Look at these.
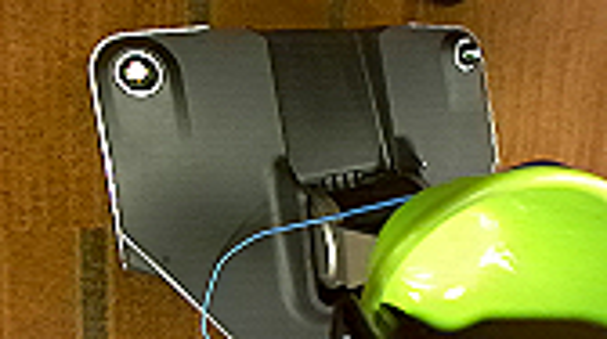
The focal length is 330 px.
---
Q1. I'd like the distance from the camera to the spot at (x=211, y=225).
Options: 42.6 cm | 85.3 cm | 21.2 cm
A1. 42.6 cm

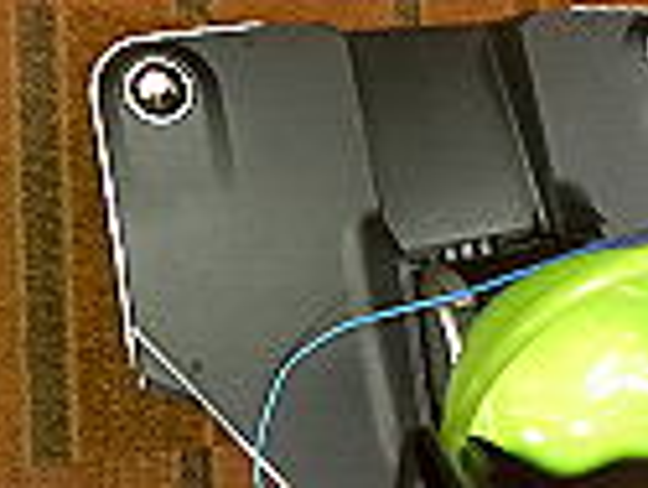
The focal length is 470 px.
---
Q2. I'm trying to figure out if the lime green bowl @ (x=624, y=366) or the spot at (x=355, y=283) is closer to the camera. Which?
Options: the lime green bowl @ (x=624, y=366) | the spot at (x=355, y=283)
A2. the lime green bowl @ (x=624, y=366)

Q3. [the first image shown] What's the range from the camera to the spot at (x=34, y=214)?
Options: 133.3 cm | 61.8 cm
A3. 61.8 cm

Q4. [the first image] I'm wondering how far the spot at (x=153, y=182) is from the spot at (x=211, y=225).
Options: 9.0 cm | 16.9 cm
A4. 9.0 cm

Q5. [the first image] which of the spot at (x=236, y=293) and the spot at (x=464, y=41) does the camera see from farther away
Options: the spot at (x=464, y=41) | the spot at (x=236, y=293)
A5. the spot at (x=464, y=41)

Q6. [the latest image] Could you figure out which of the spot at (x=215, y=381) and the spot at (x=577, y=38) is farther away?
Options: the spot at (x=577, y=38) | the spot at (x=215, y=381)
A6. the spot at (x=577, y=38)

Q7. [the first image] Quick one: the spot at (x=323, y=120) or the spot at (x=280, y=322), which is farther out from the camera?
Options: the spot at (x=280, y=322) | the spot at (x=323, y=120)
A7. the spot at (x=323, y=120)

